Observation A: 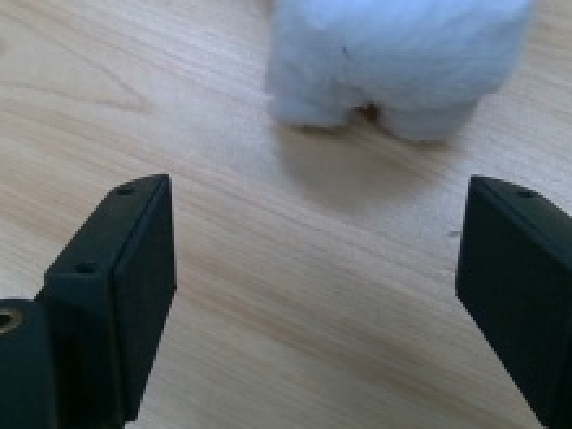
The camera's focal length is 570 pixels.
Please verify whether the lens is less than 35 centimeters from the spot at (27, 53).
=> Yes.
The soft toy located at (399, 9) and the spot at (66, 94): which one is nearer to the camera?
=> The soft toy located at (399, 9).
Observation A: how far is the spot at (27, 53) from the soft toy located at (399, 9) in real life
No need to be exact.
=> 11 centimeters.
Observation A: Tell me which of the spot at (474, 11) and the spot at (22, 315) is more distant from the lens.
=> The spot at (474, 11).
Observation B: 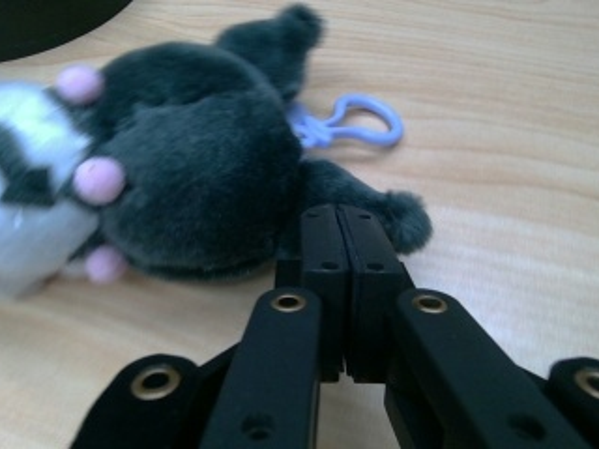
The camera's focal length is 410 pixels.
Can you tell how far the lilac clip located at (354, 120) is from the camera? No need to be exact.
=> 16 centimeters.
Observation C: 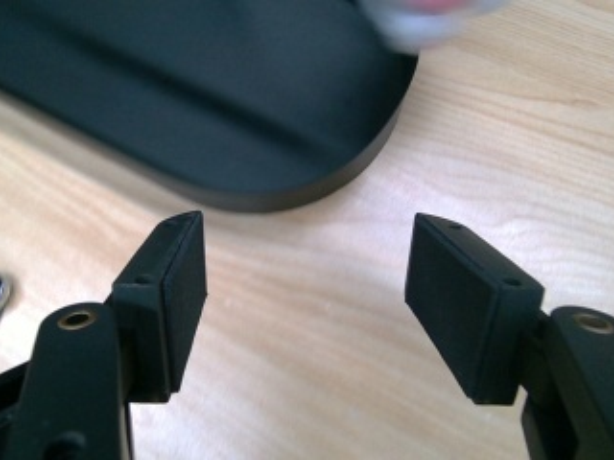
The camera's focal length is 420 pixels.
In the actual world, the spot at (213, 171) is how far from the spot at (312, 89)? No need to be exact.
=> 7 centimeters.
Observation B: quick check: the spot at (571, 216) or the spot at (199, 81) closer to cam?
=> The spot at (199, 81).
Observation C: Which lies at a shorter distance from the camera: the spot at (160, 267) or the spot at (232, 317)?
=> The spot at (160, 267).
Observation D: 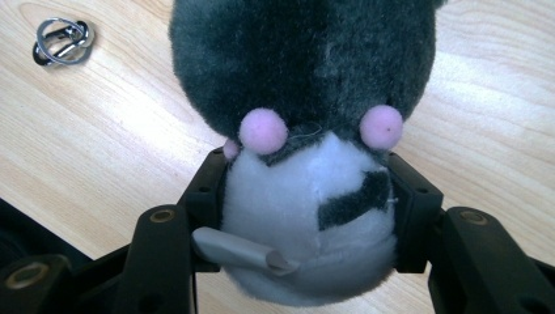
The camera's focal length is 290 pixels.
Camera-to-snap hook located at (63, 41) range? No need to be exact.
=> 20 centimeters.
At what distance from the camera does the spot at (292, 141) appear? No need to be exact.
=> 7 centimeters.
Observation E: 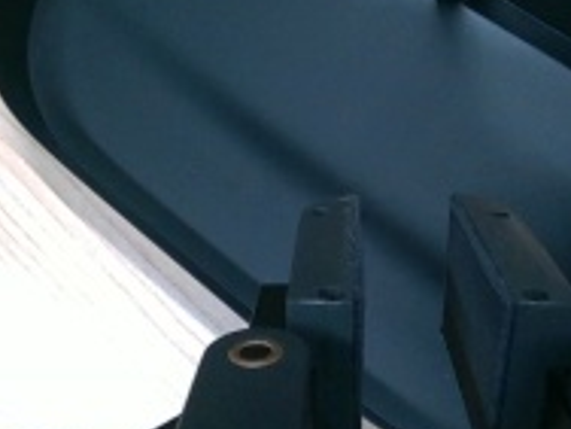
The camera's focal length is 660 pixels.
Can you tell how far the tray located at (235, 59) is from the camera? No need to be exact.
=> 26 centimeters.
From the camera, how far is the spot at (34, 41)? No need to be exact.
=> 29 centimeters.
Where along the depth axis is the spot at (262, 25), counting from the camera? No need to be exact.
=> 26 centimeters.
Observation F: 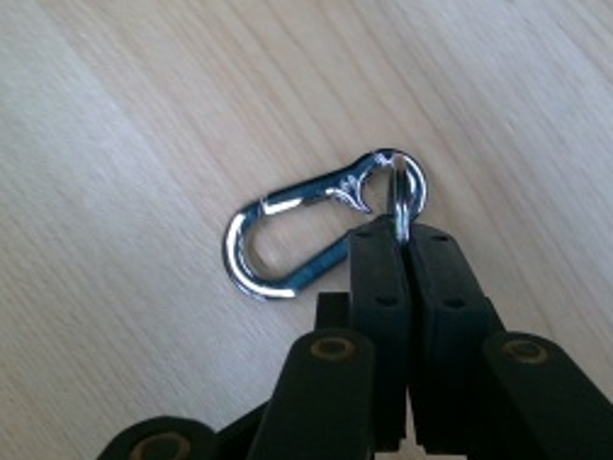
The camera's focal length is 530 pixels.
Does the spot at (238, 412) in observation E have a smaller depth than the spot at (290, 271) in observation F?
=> Yes.
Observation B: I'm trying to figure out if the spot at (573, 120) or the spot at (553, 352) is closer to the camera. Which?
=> The spot at (553, 352).
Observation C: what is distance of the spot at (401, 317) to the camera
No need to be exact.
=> 19 centimeters.
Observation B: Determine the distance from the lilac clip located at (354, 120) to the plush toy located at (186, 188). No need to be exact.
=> 9 centimeters.
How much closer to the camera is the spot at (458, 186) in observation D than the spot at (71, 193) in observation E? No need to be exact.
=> 8 centimeters.
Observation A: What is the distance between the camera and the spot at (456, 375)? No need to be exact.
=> 13 centimeters.
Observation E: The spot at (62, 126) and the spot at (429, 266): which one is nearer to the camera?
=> The spot at (429, 266).
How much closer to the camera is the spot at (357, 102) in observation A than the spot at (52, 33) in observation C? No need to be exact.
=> 10 centimeters.
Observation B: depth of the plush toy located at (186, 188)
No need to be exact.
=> 10 centimeters.
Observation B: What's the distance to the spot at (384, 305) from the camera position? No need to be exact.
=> 8 centimeters.
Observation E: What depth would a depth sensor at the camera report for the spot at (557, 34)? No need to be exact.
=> 23 centimeters.
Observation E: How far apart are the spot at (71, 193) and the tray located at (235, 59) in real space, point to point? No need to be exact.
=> 8 centimeters.
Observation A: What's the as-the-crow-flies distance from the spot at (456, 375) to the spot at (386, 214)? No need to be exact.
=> 4 centimeters.
